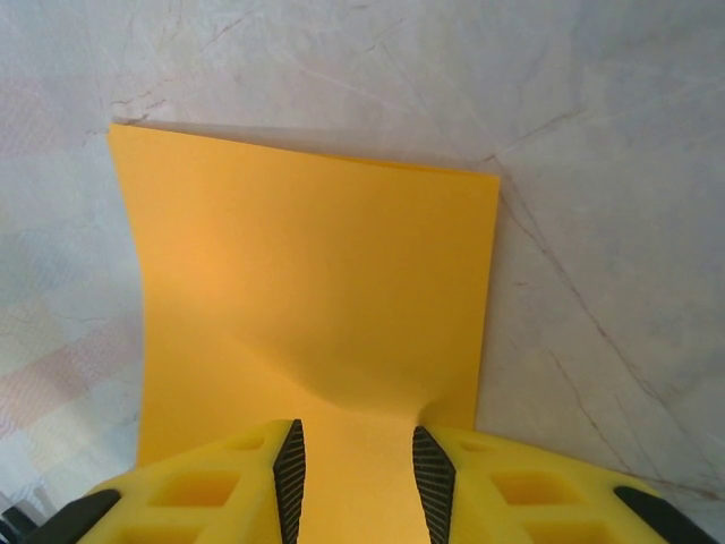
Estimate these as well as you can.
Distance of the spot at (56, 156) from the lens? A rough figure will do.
0.13 m
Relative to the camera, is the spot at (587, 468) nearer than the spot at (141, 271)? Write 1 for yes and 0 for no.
1
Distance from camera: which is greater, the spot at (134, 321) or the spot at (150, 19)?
the spot at (134, 321)
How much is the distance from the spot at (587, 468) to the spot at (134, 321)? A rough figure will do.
0.13 m
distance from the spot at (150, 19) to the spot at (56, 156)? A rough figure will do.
0.06 m
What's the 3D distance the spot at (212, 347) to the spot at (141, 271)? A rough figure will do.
0.03 m
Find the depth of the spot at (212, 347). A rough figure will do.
0.12 m
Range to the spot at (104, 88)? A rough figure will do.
0.10 m
